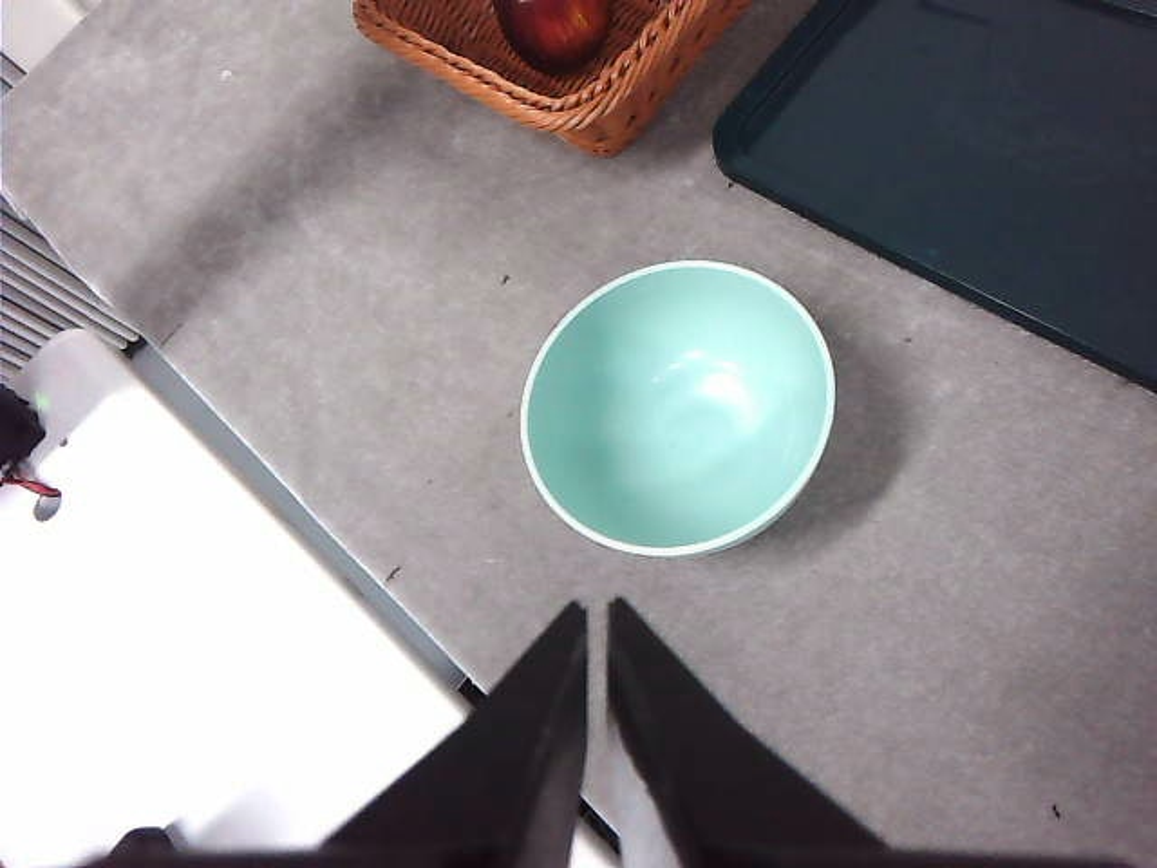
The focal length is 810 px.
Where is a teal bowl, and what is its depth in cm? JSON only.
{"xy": [678, 407], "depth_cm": 36.0}
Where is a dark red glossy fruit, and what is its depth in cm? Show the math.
Location: (552, 28)
Opposite edges: (505, 37), (606, 37)
Size in pixels = 606 - 505 = 101 px
True size ≈ 5.4 cm
Distance = focal length · true size / size in pixels = 810 · 5.4 / 101 = 43.3 cm
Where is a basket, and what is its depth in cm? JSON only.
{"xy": [606, 100], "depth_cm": 36.6}
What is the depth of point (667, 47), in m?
0.368
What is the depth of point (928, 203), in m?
0.360
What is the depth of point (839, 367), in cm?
35.0
